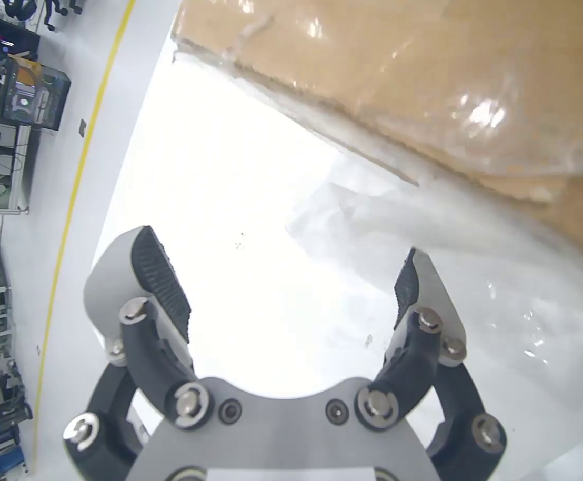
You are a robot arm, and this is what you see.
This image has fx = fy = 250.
> Compare the depth of the spot at pixel (307, 291) and the spot at pixel (127, 317). Which is farther?
Farther: the spot at pixel (307, 291)
> Let me know the depth of the spot at pixel (77, 341). A rough figure will do.
Estimated at 2.02 m.
> Under 0.2 m from the camera, the spot at pixel (212, 102)?
No.
> Does the spot at pixel (68, 190) lie farther from the camera than the spot at pixel (521, 326)?
Yes.
> If you stretched a string from the spot at pixel (68, 190) straight to the spot at pixel (77, 341), how long would it be? A rough figure will do.
It comes to 1.28 m.
